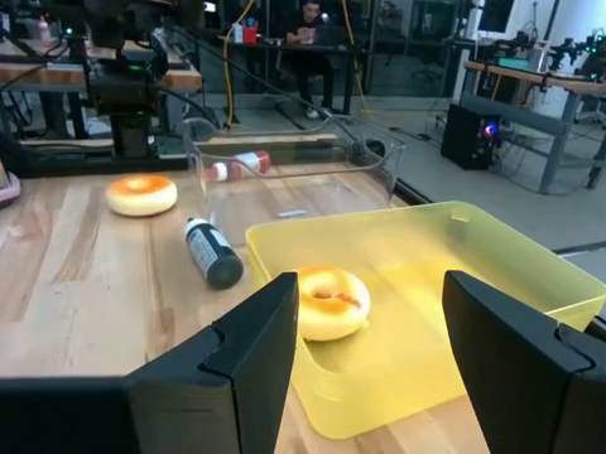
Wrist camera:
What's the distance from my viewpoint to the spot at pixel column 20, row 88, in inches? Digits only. 57.3
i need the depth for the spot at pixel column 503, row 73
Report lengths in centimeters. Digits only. 289.9
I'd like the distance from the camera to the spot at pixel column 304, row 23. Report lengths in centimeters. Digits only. 387.0
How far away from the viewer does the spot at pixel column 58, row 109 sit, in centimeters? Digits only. 256.3
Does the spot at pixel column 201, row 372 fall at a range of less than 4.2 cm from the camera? Nope
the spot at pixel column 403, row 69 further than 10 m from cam Nope
